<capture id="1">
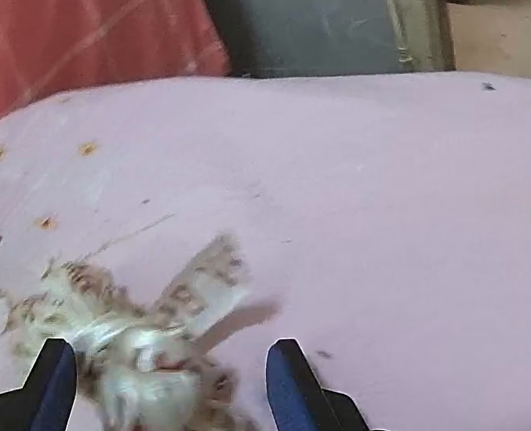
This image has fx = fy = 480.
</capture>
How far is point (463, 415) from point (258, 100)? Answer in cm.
17.0 cm
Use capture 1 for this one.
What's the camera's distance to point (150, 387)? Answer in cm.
10.8 cm
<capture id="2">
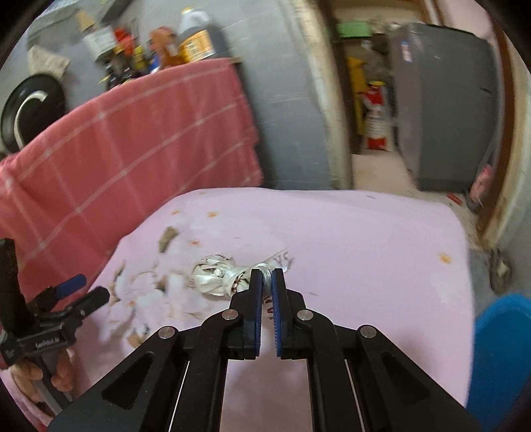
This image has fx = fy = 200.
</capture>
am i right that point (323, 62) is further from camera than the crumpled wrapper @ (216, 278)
yes
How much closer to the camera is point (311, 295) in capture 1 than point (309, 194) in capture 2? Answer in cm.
10.8 cm
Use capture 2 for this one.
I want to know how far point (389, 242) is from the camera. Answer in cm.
15.5 cm
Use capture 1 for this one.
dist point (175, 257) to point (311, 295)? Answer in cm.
5.7 cm
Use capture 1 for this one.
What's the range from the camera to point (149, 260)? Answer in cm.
17.6 cm
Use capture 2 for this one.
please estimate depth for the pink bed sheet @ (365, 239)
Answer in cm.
16.7 cm
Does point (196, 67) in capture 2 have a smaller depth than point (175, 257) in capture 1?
no
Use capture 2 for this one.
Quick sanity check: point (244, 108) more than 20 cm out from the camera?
yes
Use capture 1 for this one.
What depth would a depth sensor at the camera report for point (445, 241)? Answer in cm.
14.0 cm
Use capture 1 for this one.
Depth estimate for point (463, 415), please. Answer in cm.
10.1 cm
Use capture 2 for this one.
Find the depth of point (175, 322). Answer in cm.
14.5 cm
